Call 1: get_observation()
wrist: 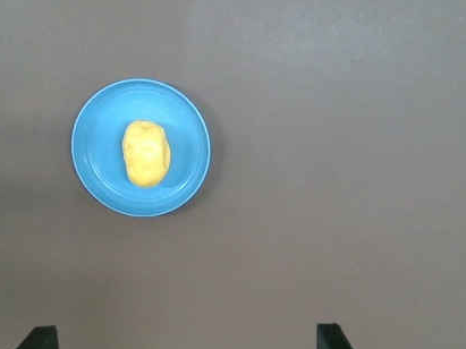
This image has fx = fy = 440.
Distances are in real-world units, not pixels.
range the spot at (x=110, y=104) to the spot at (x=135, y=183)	11.9 centimetres
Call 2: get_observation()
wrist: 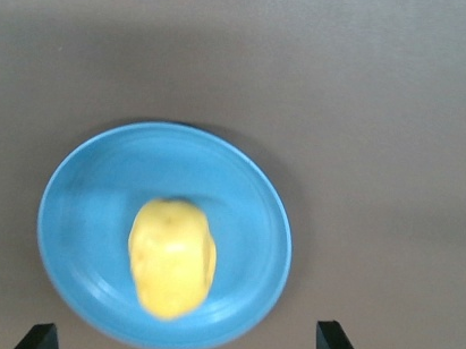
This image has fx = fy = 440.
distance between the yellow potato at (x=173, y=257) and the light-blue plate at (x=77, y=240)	10.2 centimetres
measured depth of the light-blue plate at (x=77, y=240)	35.9 centimetres
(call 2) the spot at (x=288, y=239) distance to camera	33.5 centimetres
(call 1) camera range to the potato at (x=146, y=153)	58.6 centimetres
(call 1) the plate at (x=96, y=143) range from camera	63.0 centimetres
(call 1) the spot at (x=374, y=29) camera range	60.3 centimetres
